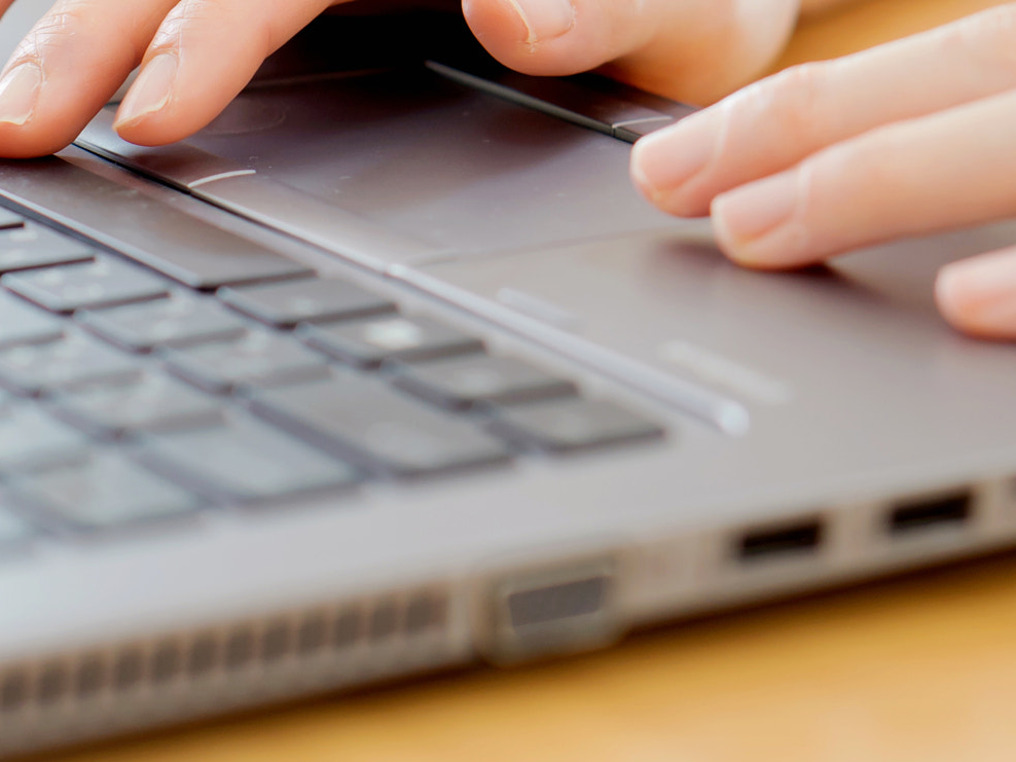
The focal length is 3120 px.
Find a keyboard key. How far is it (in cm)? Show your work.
Location: (382, 426)
Edge pixels: (259, 396), (502, 458)
Size in pixels = √((502 - 259)² + (458 - 396)²) = 251 px
True size ≈ 3.4 cm
Distance = focal length · true size / size in pixels = 3120 · 3.4 / 251 = 42.3 cm
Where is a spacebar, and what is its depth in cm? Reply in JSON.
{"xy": [100, 211], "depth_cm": 51.8}
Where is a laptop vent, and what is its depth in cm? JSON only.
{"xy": [137, 683], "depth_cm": 38.9}
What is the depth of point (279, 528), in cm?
40.2
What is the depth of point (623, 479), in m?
0.420
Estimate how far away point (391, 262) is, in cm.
49.4
